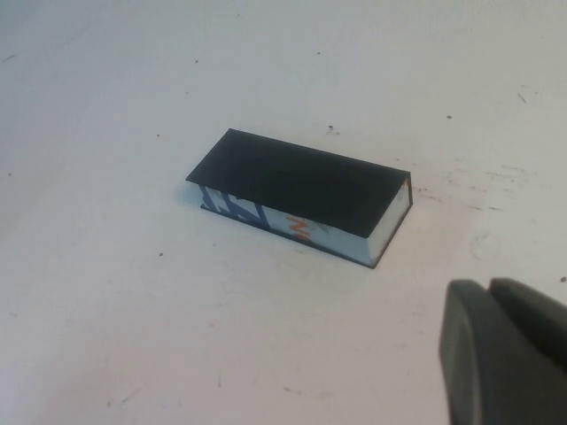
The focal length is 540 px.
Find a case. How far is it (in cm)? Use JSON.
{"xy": [301, 190], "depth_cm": 42.3}
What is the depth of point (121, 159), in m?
0.575
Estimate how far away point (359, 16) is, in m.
0.645
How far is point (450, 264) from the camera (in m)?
0.396
